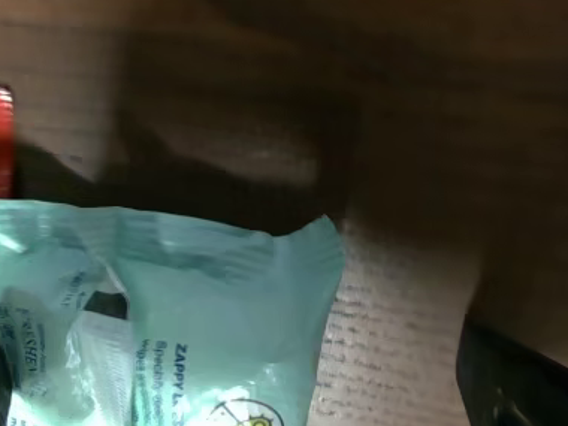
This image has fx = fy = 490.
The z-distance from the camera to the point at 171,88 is 0.089 metres.
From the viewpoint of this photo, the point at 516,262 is 0.097 metres away.
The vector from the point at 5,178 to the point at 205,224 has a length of 0.045 metres.
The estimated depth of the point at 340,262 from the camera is 0.085 metres.
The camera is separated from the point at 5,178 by 0.095 metres.
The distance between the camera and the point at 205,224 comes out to 0.088 metres.
